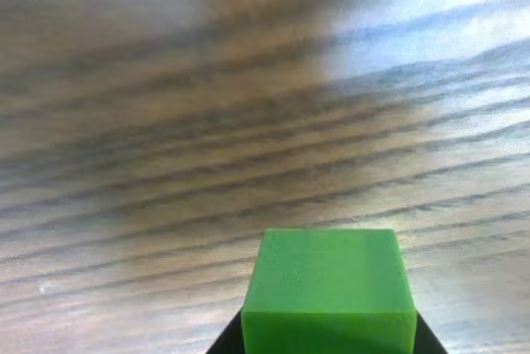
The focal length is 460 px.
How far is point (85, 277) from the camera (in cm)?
14.4
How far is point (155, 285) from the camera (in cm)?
14.6
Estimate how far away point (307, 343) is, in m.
0.07
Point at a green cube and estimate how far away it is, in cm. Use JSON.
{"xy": [327, 313], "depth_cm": 6.9}
